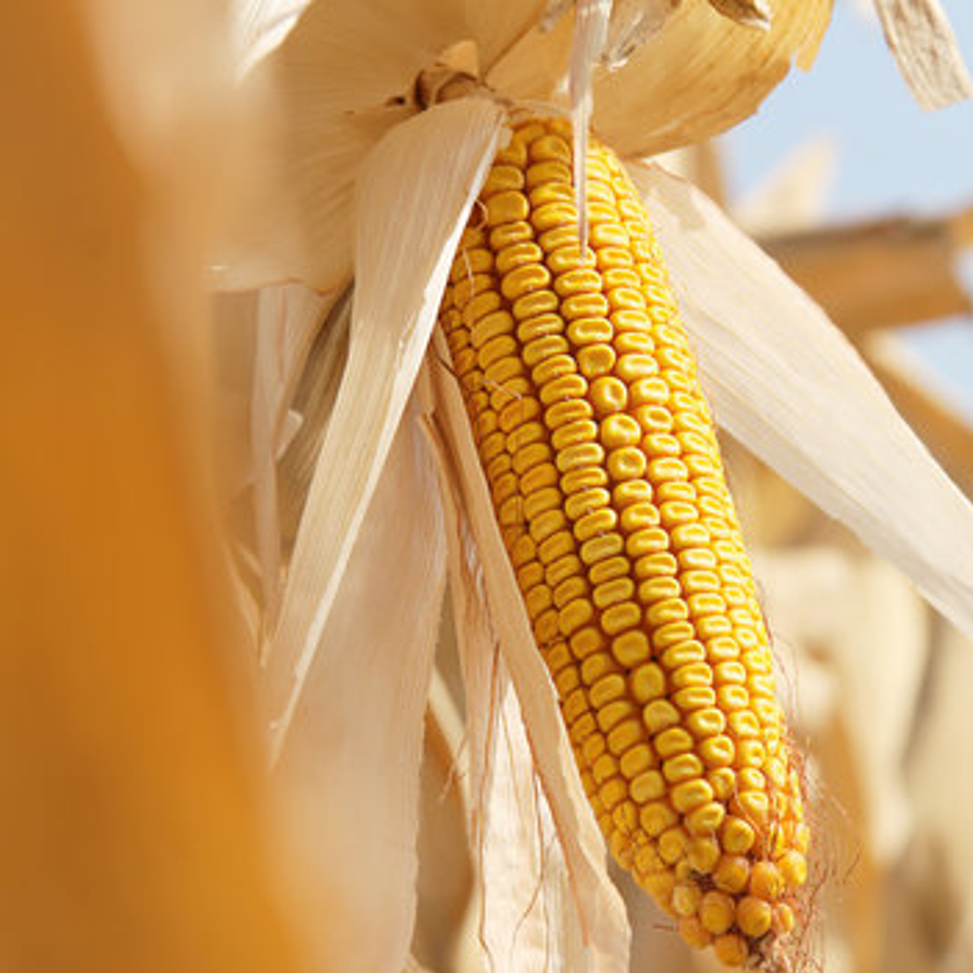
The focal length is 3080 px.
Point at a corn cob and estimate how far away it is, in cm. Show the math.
Location: (625, 539)
Opposite edges: (516, 131), (741, 963)
Apparent size = √((741 - 516)² + (963 - 131)²) = 862 px
Physical size ≈ 17.9 cm
Distance from the camera = focal length · physical size / apparent size = 3080 · 17.9 / 862 = 64.0 cm
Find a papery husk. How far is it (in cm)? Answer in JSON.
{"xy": [888, 483], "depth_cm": 68.9}
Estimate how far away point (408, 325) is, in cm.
64.5
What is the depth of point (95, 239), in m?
0.305
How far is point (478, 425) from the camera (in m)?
0.668
